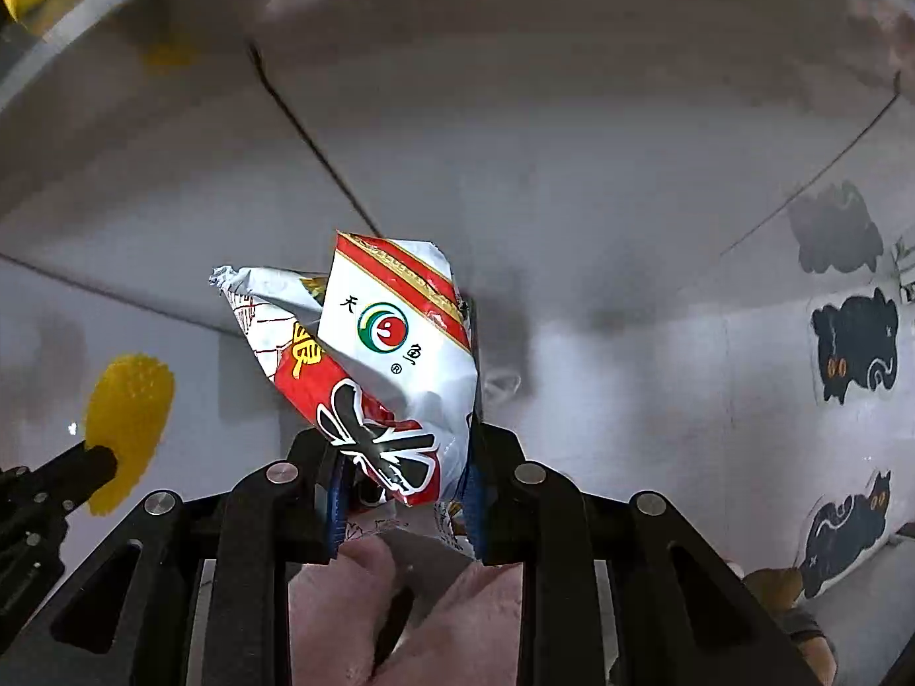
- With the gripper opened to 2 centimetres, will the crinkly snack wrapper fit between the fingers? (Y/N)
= N
